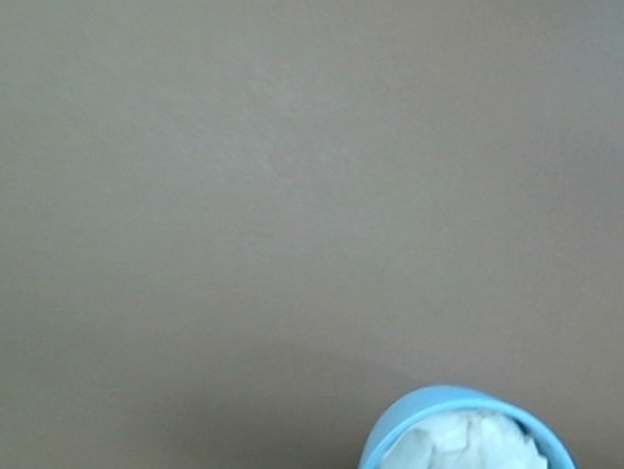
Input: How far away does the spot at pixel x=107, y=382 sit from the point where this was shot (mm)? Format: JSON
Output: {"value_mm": 330}
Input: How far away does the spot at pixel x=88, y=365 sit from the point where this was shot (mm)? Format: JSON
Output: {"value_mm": 331}
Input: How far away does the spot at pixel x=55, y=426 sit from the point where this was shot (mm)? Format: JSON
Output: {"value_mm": 330}
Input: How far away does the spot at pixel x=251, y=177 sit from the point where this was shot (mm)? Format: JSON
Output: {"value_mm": 333}
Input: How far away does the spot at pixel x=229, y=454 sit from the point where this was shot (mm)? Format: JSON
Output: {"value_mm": 325}
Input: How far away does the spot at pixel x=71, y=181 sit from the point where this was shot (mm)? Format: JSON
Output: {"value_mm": 338}
